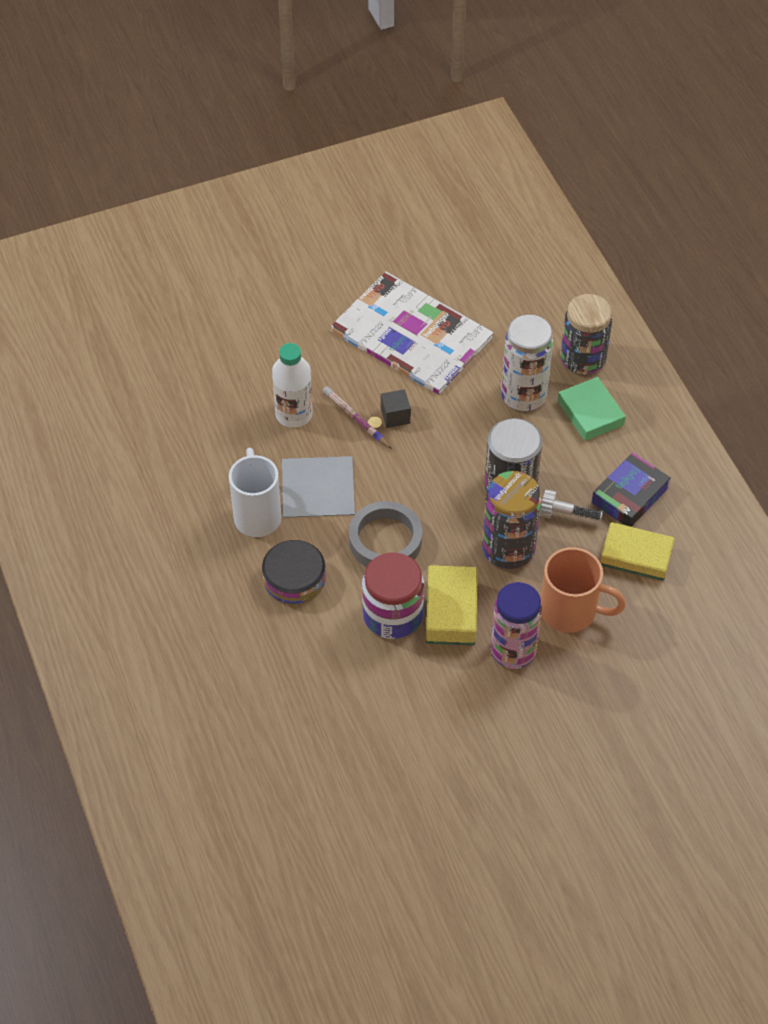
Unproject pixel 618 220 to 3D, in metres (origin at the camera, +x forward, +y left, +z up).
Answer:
(3.984, -0.501, 0.622)

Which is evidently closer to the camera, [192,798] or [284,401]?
[192,798]

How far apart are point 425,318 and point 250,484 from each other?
405 mm

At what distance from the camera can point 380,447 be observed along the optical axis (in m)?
2.65

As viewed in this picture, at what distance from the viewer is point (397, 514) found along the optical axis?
2.56 meters

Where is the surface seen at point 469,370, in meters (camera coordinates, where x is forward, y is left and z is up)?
(2.726, -0.125, 0.207)

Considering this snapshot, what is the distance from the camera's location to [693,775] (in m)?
2.35

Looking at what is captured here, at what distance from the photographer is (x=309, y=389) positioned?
8.598ft

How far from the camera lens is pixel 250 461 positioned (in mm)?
2519

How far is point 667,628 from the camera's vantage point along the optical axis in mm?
2477

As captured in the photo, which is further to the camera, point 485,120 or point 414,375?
point 485,120

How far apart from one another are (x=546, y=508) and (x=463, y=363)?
29.0cm

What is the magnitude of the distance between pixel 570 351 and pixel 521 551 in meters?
0.35

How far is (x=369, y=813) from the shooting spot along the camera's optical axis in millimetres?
2324

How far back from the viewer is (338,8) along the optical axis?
4367 millimetres

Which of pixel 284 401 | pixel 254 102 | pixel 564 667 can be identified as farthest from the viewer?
pixel 254 102

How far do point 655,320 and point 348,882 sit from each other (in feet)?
6.12
